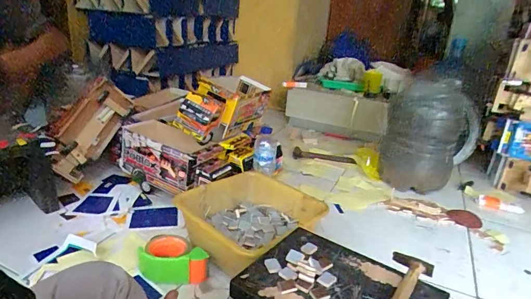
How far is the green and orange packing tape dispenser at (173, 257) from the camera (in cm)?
76.1
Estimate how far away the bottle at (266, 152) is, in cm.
98.1
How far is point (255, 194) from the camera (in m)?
0.76
